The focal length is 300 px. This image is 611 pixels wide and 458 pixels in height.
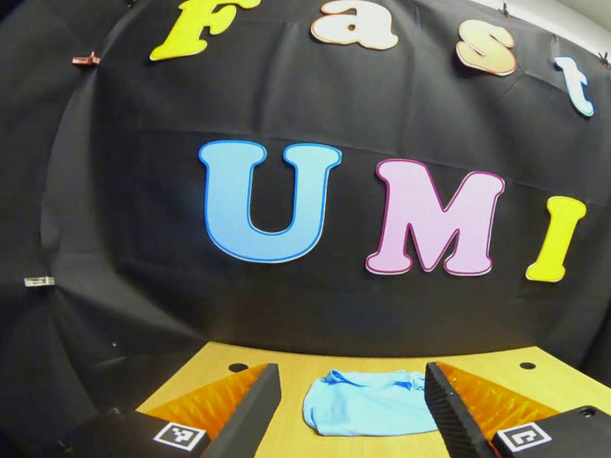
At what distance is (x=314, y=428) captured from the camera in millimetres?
443

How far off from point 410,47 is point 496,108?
30.3cm

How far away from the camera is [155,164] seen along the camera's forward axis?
25.91 inches

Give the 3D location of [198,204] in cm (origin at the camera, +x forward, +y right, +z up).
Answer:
(66.7, -25.5, 6.7)

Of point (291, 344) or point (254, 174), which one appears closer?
point (254, 174)

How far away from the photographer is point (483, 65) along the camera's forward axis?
23.22 inches

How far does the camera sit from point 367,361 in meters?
0.735

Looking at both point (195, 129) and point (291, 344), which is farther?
point (291, 344)

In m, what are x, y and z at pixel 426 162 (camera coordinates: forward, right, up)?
(0.643, 0.282, 0.183)

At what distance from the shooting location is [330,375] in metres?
0.621

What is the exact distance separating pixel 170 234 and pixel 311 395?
1.765ft

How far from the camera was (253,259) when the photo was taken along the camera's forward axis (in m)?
0.684

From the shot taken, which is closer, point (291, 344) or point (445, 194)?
point (445, 194)

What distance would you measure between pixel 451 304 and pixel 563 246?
421 mm

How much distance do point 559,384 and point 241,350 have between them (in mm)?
916

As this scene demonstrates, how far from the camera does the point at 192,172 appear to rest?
66.0cm

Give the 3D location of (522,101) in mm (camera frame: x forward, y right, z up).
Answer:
(591, 588, 421)

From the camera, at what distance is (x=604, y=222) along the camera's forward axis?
1.952 ft

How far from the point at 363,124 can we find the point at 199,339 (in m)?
0.800

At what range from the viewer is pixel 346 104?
2.110 ft

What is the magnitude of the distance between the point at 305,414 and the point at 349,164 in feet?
2.041
